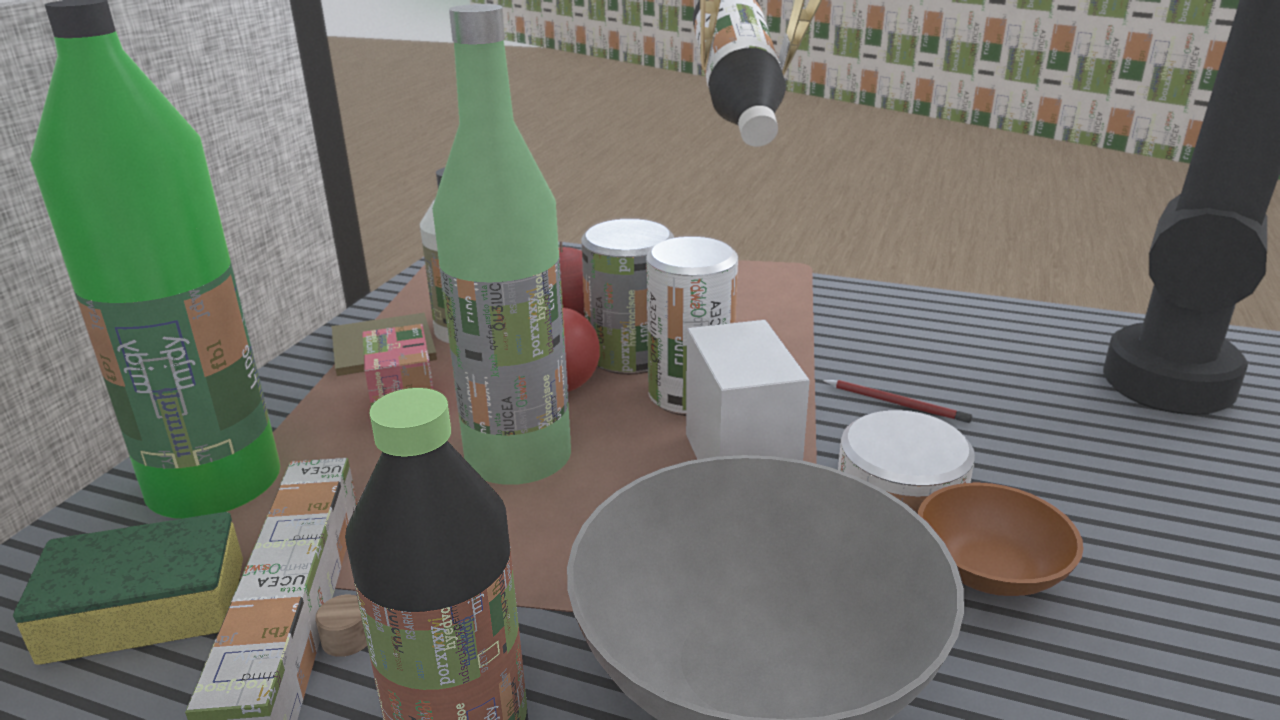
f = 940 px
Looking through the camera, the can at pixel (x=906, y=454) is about 60.0 centimeters away.
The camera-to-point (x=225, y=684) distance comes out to 43.3 centimeters.
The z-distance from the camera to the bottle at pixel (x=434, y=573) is 36.7 centimeters.
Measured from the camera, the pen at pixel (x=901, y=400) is 71.5 centimeters away.
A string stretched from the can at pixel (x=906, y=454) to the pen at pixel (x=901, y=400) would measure 12.2 centimeters.
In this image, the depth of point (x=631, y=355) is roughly 75.3 centimeters.
